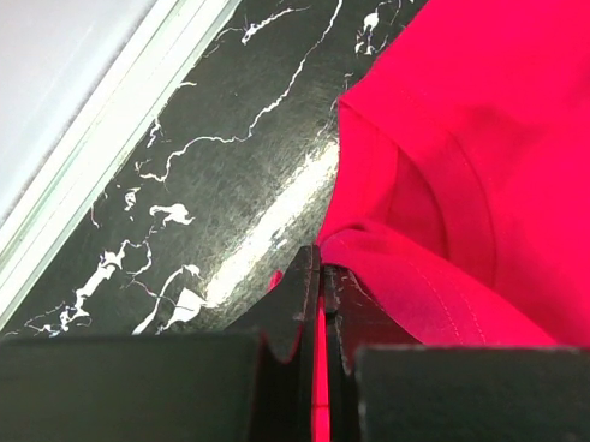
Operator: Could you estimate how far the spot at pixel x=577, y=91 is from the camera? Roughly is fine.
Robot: 7 inches
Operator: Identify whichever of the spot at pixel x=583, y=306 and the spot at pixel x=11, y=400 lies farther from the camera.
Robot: The spot at pixel x=583, y=306
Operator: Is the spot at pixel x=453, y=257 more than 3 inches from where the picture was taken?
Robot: Yep
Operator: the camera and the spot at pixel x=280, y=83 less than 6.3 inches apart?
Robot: Nope
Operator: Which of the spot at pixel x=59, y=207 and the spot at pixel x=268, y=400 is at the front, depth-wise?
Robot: The spot at pixel x=268, y=400
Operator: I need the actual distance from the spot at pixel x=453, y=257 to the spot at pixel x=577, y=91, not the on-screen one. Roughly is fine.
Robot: 3 inches
